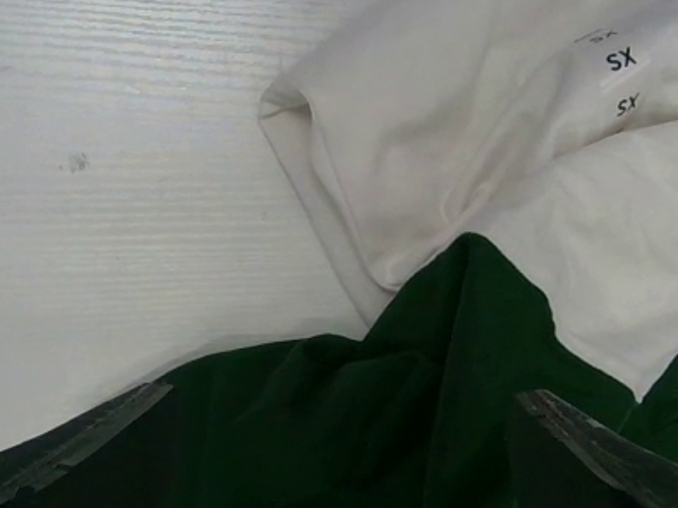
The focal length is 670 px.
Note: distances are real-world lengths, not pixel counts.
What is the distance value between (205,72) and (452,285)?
0.427 ft

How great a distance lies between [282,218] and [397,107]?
0.217ft

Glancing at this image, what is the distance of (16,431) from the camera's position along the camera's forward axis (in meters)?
0.277

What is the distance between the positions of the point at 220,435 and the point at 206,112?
0.419 feet

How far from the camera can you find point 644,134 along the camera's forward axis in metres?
0.251

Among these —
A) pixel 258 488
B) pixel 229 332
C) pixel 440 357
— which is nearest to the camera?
pixel 440 357

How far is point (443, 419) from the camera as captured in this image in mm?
214

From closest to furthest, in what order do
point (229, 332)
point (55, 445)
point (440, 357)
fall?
1. point (55, 445)
2. point (440, 357)
3. point (229, 332)

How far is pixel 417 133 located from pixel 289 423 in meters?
0.122

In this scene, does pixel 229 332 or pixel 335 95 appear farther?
pixel 229 332

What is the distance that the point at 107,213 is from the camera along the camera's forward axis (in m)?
0.275

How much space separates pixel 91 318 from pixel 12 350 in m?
0.034

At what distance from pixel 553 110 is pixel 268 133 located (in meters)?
0.111

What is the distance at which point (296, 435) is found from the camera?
0.829 ft

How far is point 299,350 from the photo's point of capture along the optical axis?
271 millimetres

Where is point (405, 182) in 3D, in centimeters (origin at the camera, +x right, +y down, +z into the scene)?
(2.6, -2.7, 26.5)

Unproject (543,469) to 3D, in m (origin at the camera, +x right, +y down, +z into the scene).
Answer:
(0.037, 0.039, 0.118)

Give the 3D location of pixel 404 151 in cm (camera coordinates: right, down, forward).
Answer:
(2.5, -3.9, 26.2)

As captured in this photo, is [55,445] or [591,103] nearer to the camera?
[55,445]

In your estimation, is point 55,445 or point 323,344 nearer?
point 55,445

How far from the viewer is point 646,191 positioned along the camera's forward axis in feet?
0.818

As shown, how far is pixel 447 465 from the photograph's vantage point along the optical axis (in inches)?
8.32

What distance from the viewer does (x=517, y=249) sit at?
0.225 metres
